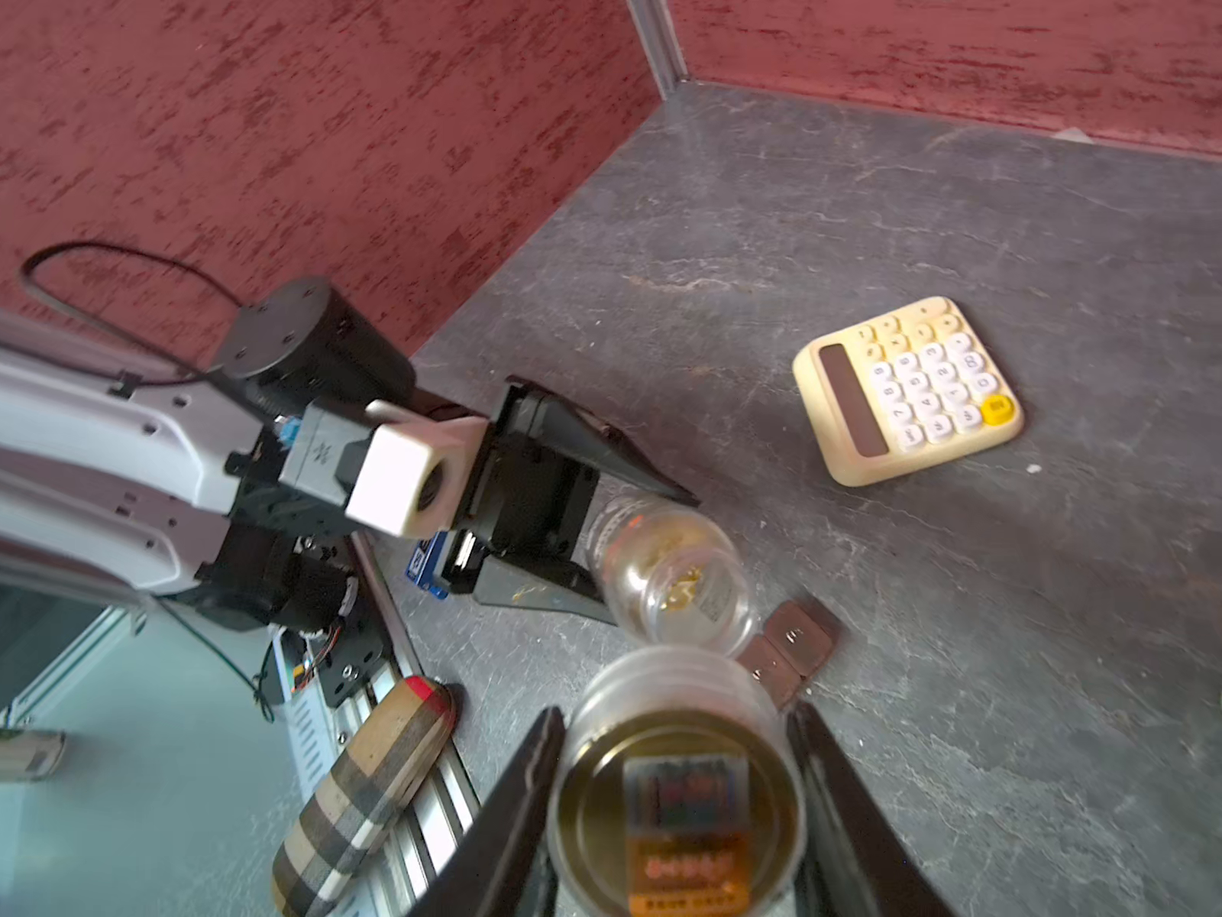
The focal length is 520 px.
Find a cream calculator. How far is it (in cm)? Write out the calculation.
Pixel: (910, 399)
Opposite edges: (881, 315), (933, 465)
Apparent span = sqrt((933 - 881)**2 + (465 - 315)**2) = 159 px
True span ~ 12.2 cm
Distance = focal length * true span / apparent span = 520 * 12.2 / 159 = 39.9 cm
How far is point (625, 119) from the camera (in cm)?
80.8
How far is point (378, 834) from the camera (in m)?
0.373
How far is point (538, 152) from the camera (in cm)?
75.2
